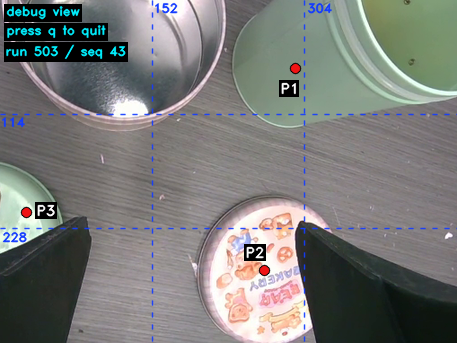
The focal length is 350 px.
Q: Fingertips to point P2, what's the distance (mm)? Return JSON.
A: {"value_mm": 176}
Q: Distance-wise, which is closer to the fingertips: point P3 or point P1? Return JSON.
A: {"value": "point P1"}
